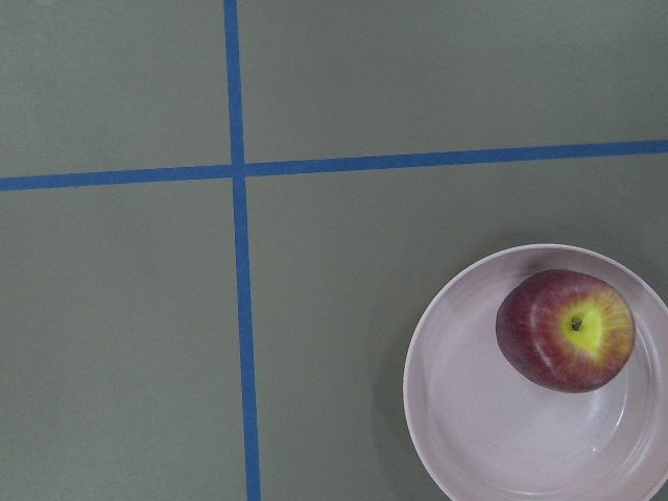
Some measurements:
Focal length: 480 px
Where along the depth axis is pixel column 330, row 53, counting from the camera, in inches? 14.8 inches.
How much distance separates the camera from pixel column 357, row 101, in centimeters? 37.3 centimeters.
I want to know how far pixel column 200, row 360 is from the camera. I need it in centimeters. 36.5 centimeters.
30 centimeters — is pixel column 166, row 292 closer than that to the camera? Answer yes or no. No.
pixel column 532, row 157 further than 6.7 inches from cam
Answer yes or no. Yes.
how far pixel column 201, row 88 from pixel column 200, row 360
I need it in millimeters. 209 millimeters.
